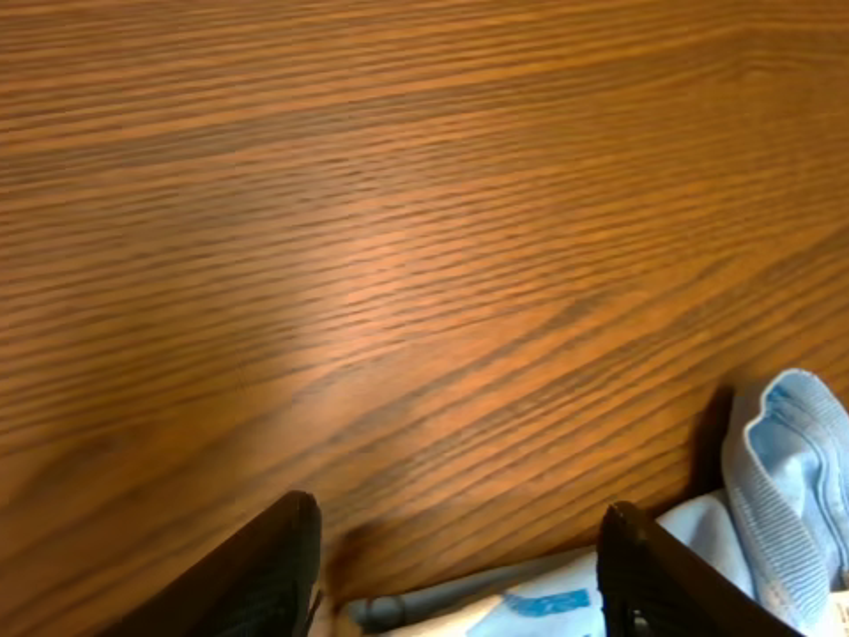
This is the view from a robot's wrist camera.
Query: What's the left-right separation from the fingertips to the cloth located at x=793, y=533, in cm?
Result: In the left-right direction, the cloth located at x=793, y=533 is displaced from the claw by 12.3 centimetres right.
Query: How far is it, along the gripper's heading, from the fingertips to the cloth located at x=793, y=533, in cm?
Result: The along-axis distance from the fingertips to the cloth located at x=793, y=533 works out to 8.4 centimetres.
